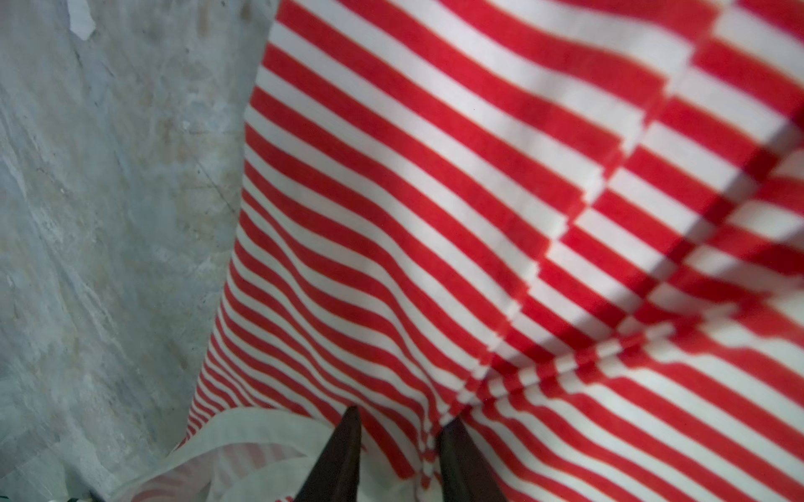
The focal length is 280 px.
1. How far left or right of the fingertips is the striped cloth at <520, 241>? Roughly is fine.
0.03 m to the right
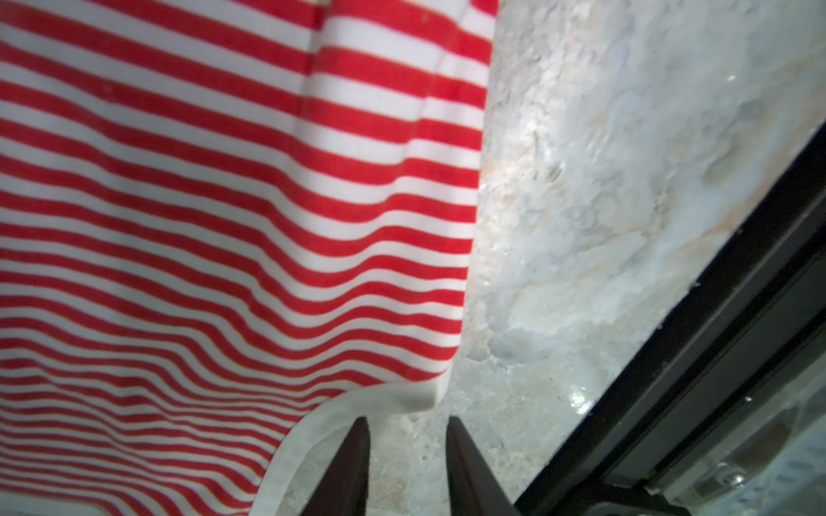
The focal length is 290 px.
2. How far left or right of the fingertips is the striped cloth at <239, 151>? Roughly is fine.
0.05 m to the left
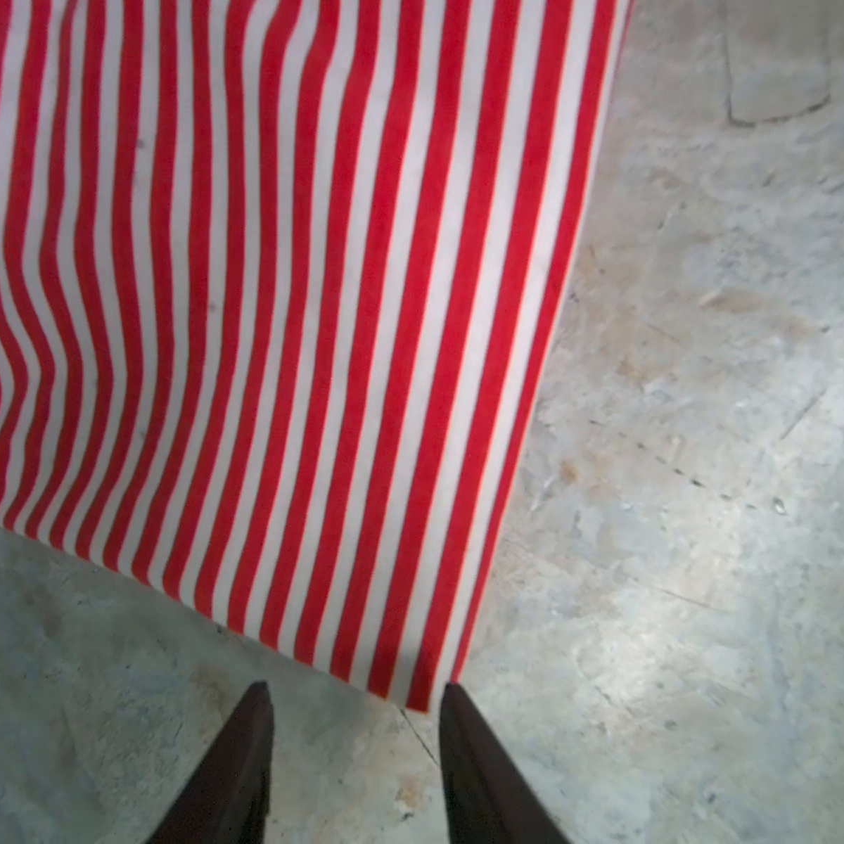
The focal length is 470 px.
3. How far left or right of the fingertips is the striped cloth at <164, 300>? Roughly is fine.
0.05 m to the left
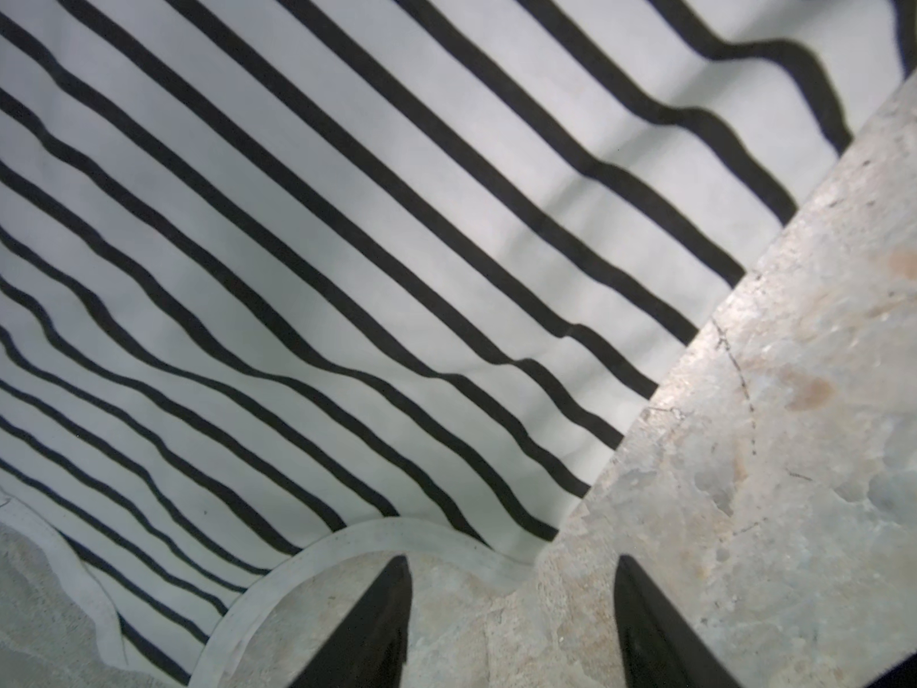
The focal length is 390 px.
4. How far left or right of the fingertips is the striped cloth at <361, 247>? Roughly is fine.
0.04 m to the left
